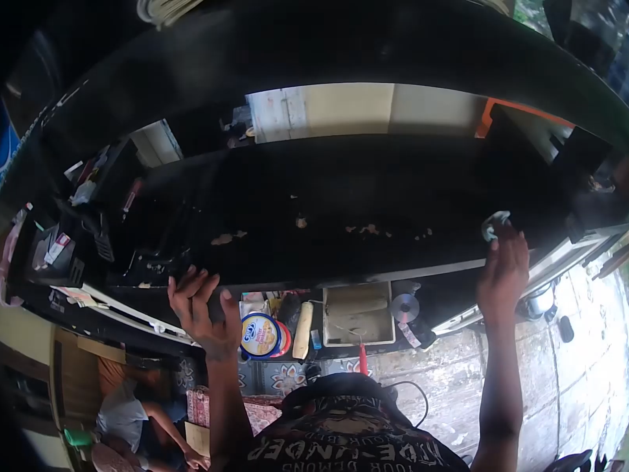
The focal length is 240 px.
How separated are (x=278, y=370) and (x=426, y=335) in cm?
96.1

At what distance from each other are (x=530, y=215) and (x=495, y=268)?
23.1 cm

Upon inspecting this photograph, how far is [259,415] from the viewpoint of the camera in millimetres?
861

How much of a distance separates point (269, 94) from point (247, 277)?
2.432 feet

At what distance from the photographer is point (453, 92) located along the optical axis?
0.447 metres

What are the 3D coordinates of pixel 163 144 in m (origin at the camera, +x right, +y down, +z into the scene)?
(-0.429, -0.253, 0.546)

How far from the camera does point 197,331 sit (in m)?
0.278

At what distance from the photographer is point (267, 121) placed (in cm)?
54.7

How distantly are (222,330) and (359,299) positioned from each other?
758 mm

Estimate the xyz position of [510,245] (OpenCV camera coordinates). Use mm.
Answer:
(269, 12, 255)

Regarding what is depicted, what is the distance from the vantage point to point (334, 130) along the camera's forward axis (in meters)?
0.572

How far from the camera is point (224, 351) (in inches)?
11.89

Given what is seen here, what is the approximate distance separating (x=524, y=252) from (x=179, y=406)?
150.3 cm

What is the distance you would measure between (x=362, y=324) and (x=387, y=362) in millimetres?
630

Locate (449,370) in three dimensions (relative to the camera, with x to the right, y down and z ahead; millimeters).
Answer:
(852, 887, 1218)

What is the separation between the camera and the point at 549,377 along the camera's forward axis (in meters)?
0.966

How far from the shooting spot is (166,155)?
57.3 cm

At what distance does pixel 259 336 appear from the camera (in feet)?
2.284
